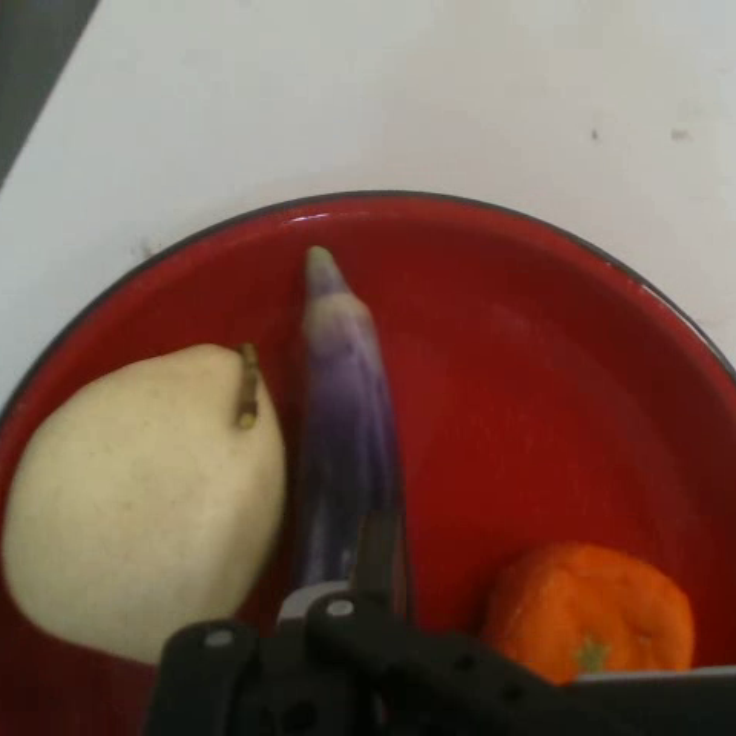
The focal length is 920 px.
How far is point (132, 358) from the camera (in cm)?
29.1
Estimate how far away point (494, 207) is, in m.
0.287
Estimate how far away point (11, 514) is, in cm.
24.2
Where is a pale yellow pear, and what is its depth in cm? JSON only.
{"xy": [140, 500], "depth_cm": 23.6}
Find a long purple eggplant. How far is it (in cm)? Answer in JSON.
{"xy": [341, 431], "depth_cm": 26.7}
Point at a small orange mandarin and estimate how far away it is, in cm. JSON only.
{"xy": [594, 607], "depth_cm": 23.9}
